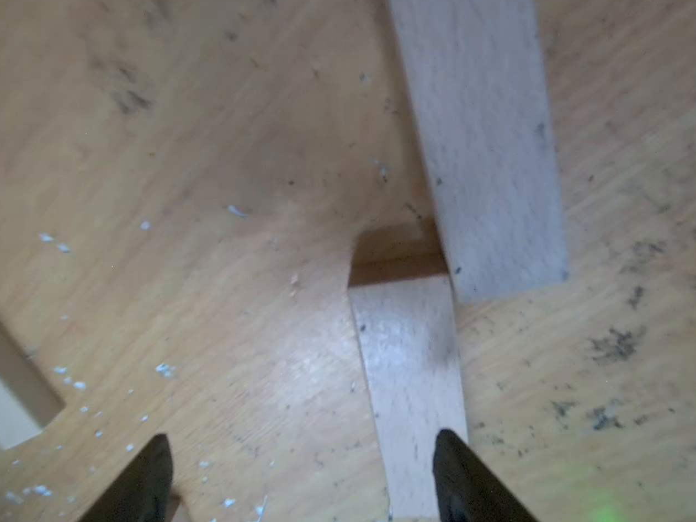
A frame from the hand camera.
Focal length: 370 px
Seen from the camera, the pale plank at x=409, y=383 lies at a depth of 11.6 cm.
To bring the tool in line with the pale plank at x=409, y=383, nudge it right.
